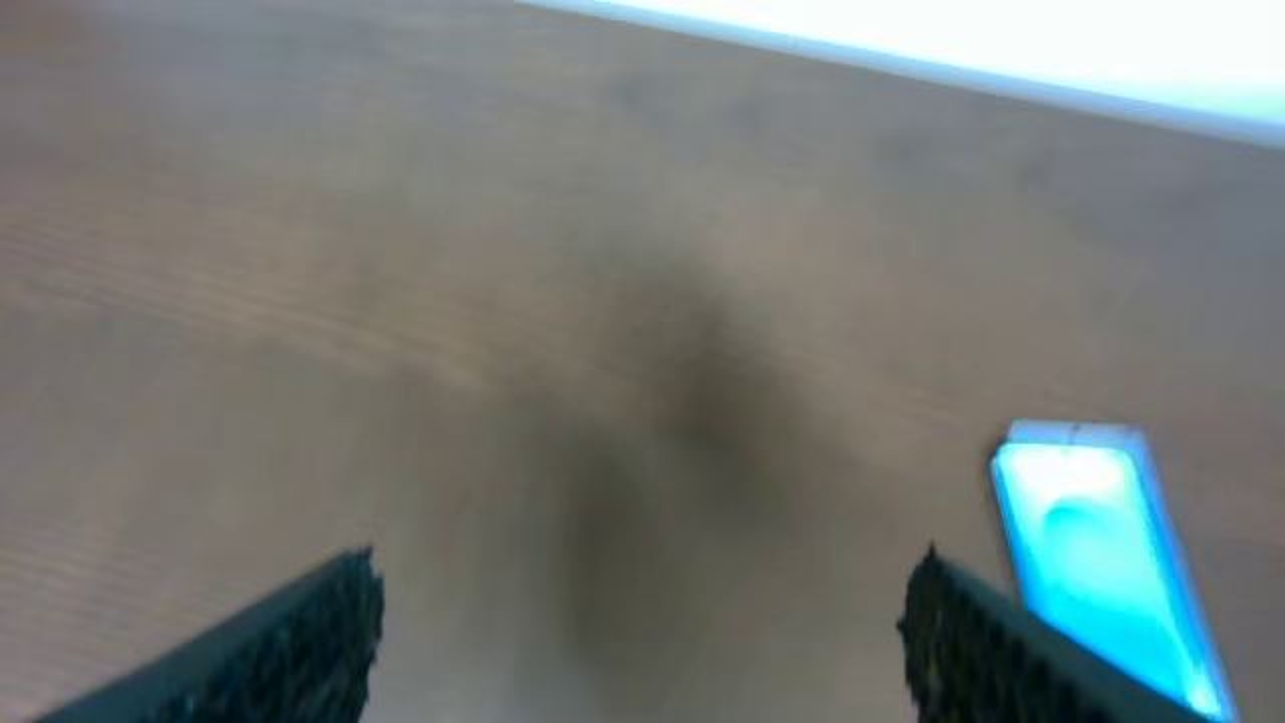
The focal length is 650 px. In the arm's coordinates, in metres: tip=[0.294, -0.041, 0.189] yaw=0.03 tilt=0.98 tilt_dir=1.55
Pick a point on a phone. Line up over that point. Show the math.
Phone: at (1099, 565)
Spot straight below the gripper: (603, 682)
Error right in the image ≈ 0.223 m
Error up in the image ≈ 0.050 m
Image right, in the arm's axes = (cos(yaw), sin(yaw)) = (cos(0.03), sin(0.03)) = (1.000, 0.030)
Image up, in the arm's axes = (-sin(yaw), cos(yaw)) = (-0.030, 1.000)
Move = error right · image right + error up · image up = 0.223 · (1.000, 0.030) + 0.050 · (-0.030, 1.000) = (0.222, 0.057) m
Target = tip + move = (0.294, -0.041) + (0.222, 0.057) = (0.516, 0.016) m
Length of the move = √(0.222² + 0.057²) = 0.229 m
Already lined up (within 0.02 m)? 0.229 ≥ 0.02, so no
